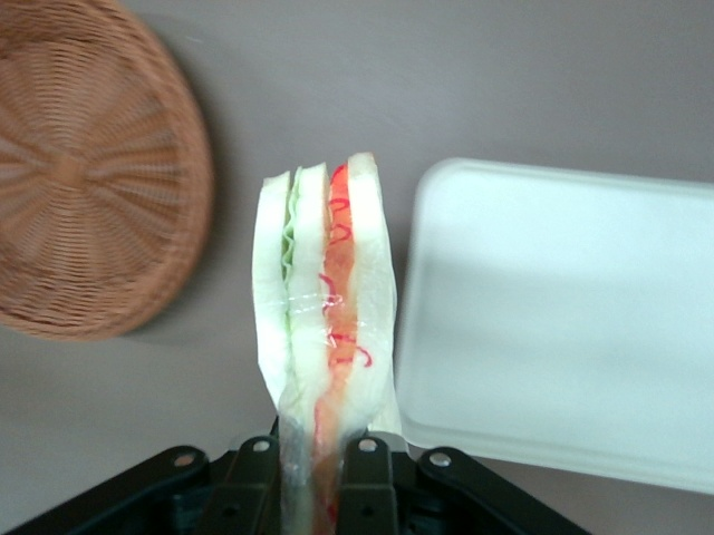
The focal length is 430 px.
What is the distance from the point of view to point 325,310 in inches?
5.71

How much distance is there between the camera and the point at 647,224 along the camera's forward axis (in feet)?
1.158

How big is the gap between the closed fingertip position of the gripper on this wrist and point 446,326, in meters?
0.245

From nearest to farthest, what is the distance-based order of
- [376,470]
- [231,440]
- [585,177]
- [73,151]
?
1. [376,470]
2. [585,177]
3. [73,151]
4. [231,440]

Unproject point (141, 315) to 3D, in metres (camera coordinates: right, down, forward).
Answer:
(-0.183, 0.036, 0.360)

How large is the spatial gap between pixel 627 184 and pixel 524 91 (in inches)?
4.41

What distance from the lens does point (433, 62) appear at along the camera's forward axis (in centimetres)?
34.5

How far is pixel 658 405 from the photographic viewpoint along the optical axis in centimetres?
38.5

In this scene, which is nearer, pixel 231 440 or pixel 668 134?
pixel 668 134

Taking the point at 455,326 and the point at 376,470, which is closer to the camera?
the point at 376,470

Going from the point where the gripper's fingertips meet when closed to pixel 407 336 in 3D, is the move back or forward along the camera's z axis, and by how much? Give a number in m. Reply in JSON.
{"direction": "forward", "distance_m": 0.234}

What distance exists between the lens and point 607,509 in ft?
1.356

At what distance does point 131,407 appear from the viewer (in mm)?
449

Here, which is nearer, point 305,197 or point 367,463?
point 367,463

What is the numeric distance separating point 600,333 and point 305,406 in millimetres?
335

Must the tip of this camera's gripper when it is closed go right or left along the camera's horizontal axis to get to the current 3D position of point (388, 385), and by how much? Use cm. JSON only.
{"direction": "right", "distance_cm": 2.1}

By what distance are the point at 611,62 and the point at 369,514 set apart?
376 millimetres

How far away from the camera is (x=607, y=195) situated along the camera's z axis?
1.154ft

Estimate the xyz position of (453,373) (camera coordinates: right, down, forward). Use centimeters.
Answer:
(8.7, 9.3, 40.1)

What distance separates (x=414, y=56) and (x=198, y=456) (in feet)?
1.094

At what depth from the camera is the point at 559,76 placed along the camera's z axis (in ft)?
1.105

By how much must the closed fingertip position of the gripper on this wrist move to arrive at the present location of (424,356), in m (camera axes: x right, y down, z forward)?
(0.072, 0.024, 0.237)

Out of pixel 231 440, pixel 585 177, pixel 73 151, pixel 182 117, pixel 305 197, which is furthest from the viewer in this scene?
pixel 231 440

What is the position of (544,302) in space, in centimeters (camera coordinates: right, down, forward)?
(16.1, 2.6, 37.6)

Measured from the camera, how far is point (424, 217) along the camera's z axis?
0.371 metres

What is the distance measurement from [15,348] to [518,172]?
524mm

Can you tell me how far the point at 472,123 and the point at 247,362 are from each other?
0.300 metres
